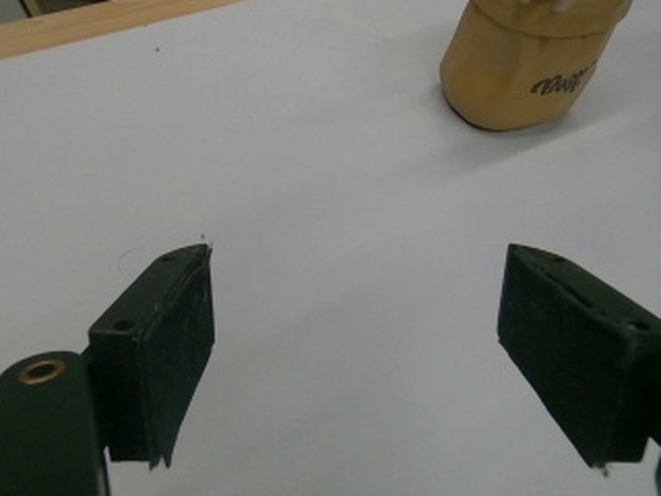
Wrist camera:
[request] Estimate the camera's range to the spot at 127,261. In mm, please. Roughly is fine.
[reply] 209
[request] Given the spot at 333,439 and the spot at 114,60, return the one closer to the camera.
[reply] spot at 333,439
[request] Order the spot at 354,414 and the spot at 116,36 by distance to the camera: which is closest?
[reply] spot at 354,414
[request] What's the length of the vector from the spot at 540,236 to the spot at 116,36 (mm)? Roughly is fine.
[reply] 316
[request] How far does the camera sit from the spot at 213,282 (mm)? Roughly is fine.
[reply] 205
